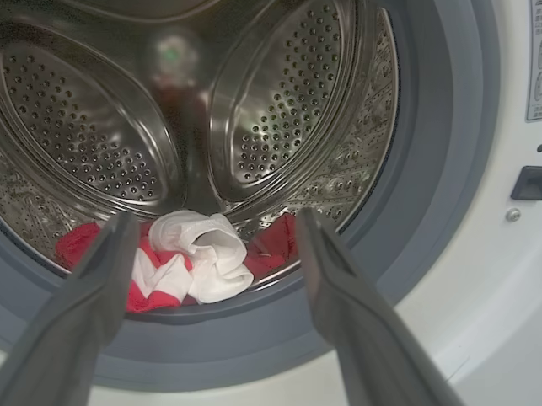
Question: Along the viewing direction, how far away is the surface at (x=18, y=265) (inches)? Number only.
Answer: 10.3

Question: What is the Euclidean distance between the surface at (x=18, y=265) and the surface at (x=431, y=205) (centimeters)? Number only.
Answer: 26.7

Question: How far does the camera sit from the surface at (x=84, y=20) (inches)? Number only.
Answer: 18.1

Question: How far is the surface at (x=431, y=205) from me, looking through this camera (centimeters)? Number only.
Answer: 25.0

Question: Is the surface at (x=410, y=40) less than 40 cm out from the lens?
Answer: Yes

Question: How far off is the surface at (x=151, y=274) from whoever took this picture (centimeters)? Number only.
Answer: 32.1

